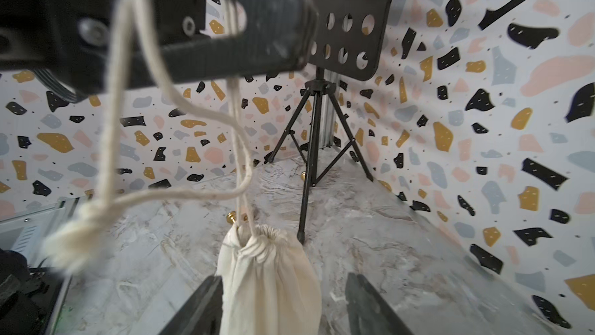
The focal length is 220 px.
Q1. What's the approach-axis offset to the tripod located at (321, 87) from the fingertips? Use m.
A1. About 0.432 meters, forward only.

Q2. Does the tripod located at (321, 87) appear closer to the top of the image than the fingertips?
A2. Yes.

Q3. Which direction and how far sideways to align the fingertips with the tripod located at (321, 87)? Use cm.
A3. About 7.1 centimeters right, I think.

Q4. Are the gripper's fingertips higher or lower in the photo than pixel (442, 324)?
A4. In the photo, the gripper's fingertips appear higher than pixel (442, 324).

